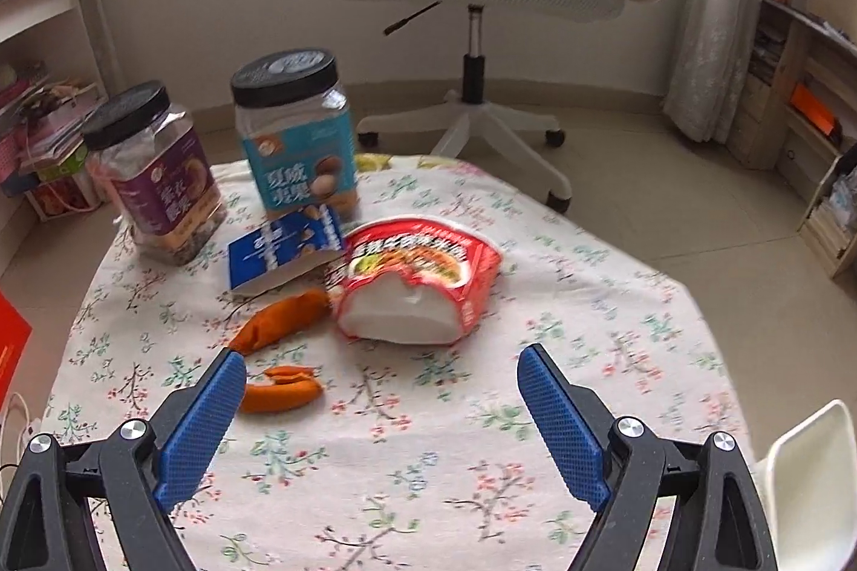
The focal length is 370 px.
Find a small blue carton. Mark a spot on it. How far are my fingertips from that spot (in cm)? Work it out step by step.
Where the fingertips would meet: pixel (381, 349), depth ≈ 13.1 cm
Small blue carton: pixel (303, 241), depth ≈ 30.3 cm
Ahead = object depth - fingertip depth = 30.3 - 13.1 = 17.2 cm
Right of the fingertips ≈ -6.4 cm
Down from the fingertips ≈ -4.4 cm
Distance = √(ahead² + right² + down²) = √(17.2² + (-6.4)² + (-4.4)²) = 18.9 cm
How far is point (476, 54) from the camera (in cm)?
71.6
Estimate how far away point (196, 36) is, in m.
0.927
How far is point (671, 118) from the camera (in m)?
1.020
